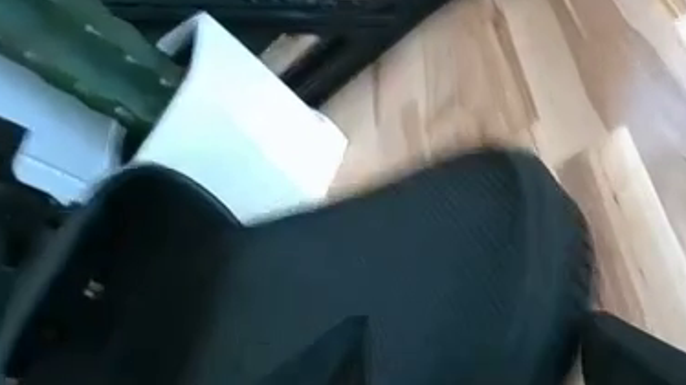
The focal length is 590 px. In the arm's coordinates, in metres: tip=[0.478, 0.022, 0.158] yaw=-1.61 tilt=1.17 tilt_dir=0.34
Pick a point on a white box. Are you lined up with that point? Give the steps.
White box: at (243, 134)
Spot straight below the gripper: (489, 341)
Gap right in the image ≈ -0.234 m
Gap up in the image ≈ 0.269 m
Image right, in the arm's axes = (cos(yaw), sin(yaw)) = (cos(-1.61), sin(-1.61)) = (-0.039, -0.999)
Image up, in the arm's axes = (-sin(yaw), cos(yaw)) = (0.999, -0.039)
Move = gap right × image right + gap up × image up = -0.234 × (-0.039, -0.999) + 0.269 × (0.999, -0.039) = (0.278, 0.223) m
Target = tip + move = (0.478, 0.022) + (0.278, 0.223) = (0.756, 0.245) m
Distance to move = √(0.278² + 0.223²) = 0.356 m
Lined up (within 0.02 m)? 0.356 ≥ 0.02, so no
